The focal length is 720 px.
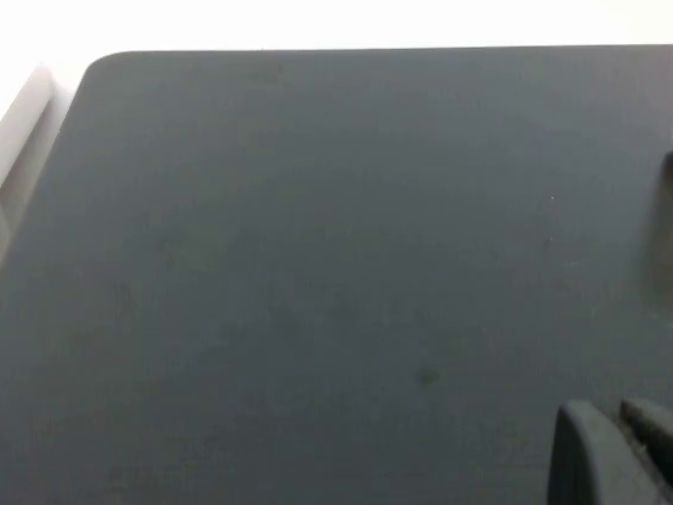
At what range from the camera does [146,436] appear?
29.4cm

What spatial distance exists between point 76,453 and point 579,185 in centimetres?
31.0

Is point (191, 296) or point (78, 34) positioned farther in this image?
point (78, 34)

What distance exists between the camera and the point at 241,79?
53.4 cm

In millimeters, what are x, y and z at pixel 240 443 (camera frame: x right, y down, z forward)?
(-39, 78, 291)

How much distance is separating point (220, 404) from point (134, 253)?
0.11 metres

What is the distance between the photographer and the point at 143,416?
11.89 inches

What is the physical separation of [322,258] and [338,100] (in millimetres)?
170

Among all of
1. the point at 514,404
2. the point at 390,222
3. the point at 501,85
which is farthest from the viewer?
the point at 501,85

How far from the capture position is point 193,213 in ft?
1.34

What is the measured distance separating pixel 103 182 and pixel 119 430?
18.6 centimetres

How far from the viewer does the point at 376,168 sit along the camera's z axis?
0.45 m

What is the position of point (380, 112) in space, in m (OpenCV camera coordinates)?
(0.030, -0.096, 0.496)

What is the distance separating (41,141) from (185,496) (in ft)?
1.32

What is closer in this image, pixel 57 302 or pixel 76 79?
pixel 57 302

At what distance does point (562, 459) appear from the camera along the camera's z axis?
10.7 centimetres

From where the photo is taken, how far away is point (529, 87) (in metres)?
0.52

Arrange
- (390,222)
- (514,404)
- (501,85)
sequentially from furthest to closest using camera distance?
(501,85)
(390,222)
(514,404)

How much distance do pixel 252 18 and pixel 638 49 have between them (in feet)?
0.99

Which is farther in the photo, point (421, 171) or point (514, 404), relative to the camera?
point (421, 171)

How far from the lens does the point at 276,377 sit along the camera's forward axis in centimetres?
31.7

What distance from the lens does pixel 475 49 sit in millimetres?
571

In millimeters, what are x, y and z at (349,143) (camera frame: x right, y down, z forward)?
(8, -70, 466)
